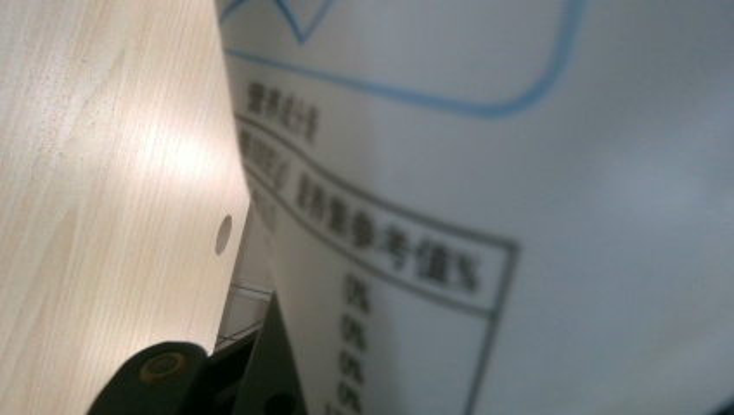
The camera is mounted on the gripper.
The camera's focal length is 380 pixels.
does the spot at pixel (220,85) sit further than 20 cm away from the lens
yes
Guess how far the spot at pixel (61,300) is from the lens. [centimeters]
~21.1 cm
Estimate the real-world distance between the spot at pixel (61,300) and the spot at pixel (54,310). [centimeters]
~0.6 cm
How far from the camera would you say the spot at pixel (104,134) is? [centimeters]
~20.7 cm
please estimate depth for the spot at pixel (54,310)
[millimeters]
~208 mm
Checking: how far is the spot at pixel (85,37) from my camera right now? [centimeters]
~17.5 cm
